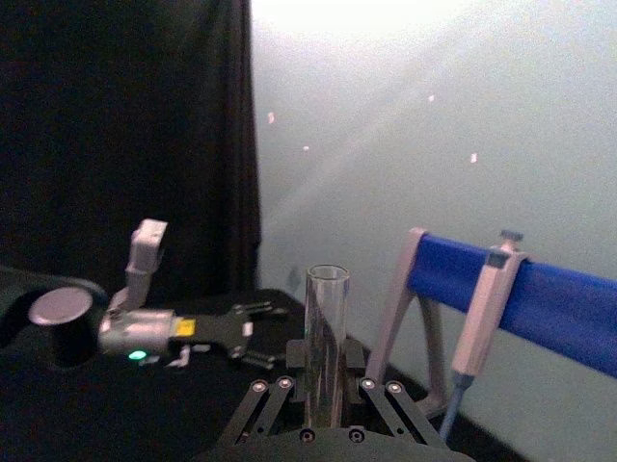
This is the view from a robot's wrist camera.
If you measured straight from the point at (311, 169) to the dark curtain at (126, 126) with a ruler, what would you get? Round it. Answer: Approximately 48 cm
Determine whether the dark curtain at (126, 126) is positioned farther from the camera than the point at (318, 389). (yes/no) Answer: Yes
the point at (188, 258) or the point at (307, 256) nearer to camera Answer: The point at (307, 256)
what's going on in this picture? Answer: a gripper is holding a clear glass tube in a dim space, with a robot arm on one side and a blue and white frame on the other.
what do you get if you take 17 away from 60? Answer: 60 minus 17 is 43.
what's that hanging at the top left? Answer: a black curtain
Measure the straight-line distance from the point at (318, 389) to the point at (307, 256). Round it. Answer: Approximately 75 cm
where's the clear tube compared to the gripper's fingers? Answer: it's between the gripper's fingers.
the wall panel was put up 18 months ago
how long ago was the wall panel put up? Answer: 18 months ago
